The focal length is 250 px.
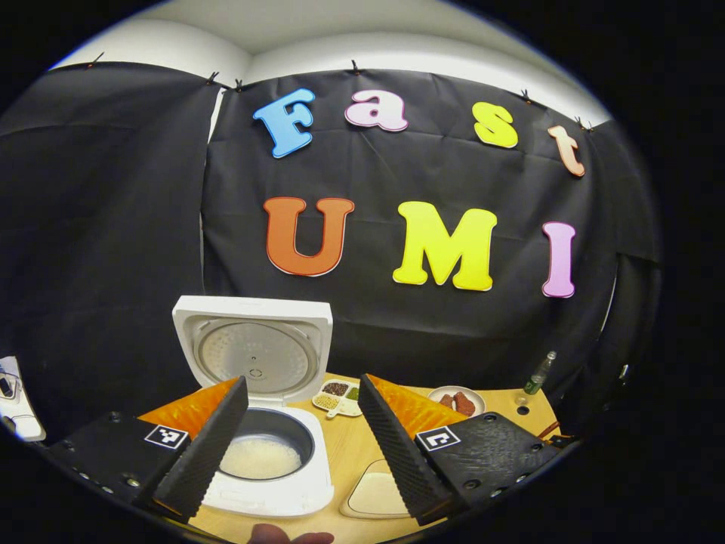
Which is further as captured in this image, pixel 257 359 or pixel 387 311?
pixel 387 311

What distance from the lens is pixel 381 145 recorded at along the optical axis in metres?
0.680

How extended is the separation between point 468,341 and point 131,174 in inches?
49.47

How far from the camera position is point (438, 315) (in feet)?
2.409

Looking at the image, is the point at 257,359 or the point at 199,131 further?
the point at 199,131

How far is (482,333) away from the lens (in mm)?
718

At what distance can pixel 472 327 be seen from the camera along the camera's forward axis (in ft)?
2.366

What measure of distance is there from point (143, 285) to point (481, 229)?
109.2 cm

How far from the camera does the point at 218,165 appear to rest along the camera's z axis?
0.694 meters

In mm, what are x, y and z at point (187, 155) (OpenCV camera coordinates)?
(-588, -487, 588)

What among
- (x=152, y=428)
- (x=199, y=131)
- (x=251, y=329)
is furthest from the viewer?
(x=199, y=131)

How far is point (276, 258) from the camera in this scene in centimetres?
76.1

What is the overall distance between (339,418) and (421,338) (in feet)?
1.268

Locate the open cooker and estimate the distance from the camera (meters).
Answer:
[269, 453], 0.294 meters

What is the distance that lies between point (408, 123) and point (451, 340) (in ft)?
2.671

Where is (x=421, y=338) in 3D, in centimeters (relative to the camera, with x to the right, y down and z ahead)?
(20.0, 24.2, 74.2)

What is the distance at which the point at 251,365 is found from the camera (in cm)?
30.9

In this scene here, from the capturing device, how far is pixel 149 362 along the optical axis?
53.1 cm
